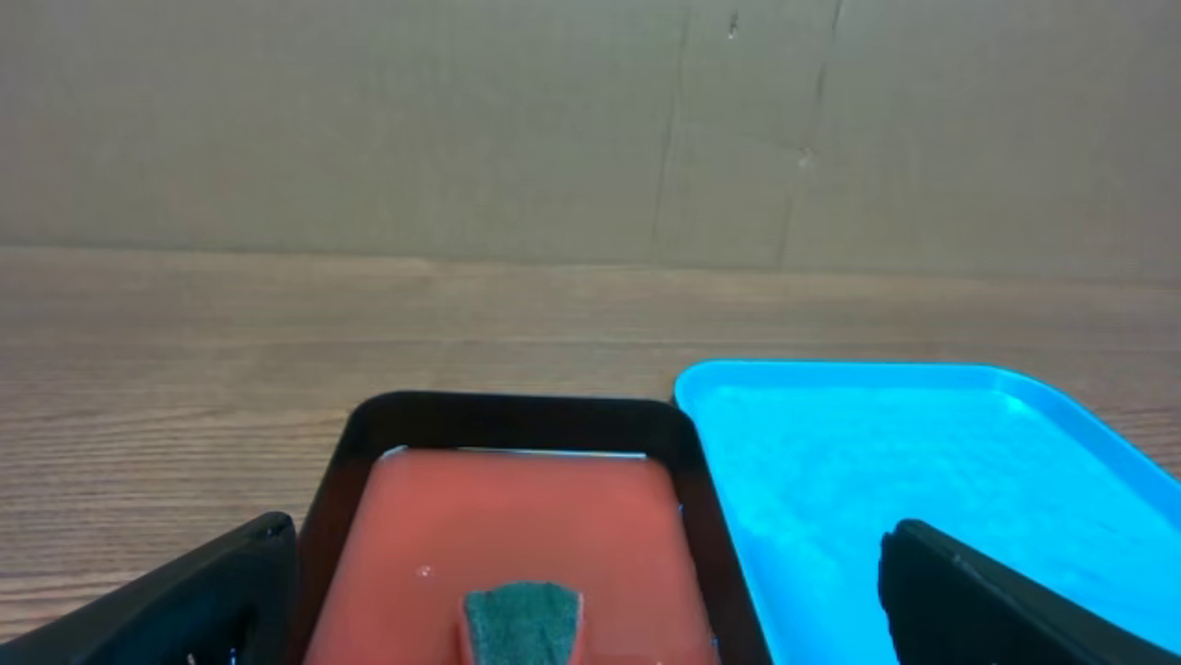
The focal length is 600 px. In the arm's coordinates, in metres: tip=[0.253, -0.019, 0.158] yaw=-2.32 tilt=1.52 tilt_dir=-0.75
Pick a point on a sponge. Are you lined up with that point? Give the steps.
Sponge: at (523, 617)
Going straight down, the gripper lands: below the picture
Offset right in the picture: about -0.013 m
Offset up in the picture: about 0.082 m
Picture right, in the arm's axes = (cos(yaw), sin(yaw)) = (cos(-2.32), sin(-2.32)) = (-0.681, -0.732)
Picture up, in the arm's axes = (-sin(yaw), cos(yaw)) = (0.732, -0.681)
Move = offset right * picture right + offset up * picture up = -0.013 * (-0.681, -0.732) + 0.082 * (0.732, -0.681) = (0.069, -0.046) m
Target = tip + move = (0.253, -0.019) + (0.069, -0.046) = (0.322, -0.065) m
Distance to move = sqrt(0.069^2 + (-0.046)^2) = 0.083 m
Lined up (within 0.02 m)? 0.083 >= 0.02, so no
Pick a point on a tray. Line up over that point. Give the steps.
Tray: at (855, 446)
Going straight down, the gripper lands: below the picture
Offset right in the picture: about 0.186 m
Offset up in the picture: about 0.236 m
Picture right, in the arm's axes = (cos(yaw), sin(yaw)) = (cos(-2.32), sin(-2.32)) = (-0.681, -0.732)
Picture up, in the arm's axes = (-sin(yaw), cos(yaw)) = (0.732, -0.681)
Move = offset right * picture right + offset up * picture up = 0.186 * (-0.681, -0.732) + 0.236 * (0.732, -0.681) = (0.046, -0.297) m
Target = tip + move = (0.253, -0.019) + (0.046, -0.297) = (0.299, -0.316) m
Distance to move = sqrt(0.046^2 + (-0.297)^2) = 0.301 m
Already lined up (within 0.02 m)? 0.301 >= 0.02, so no
